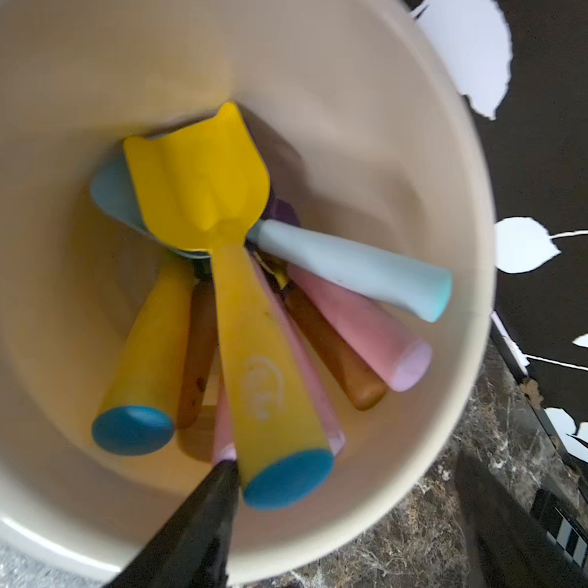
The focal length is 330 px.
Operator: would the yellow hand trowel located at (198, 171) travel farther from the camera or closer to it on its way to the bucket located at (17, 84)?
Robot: closer
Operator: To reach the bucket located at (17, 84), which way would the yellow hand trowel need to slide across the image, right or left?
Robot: left
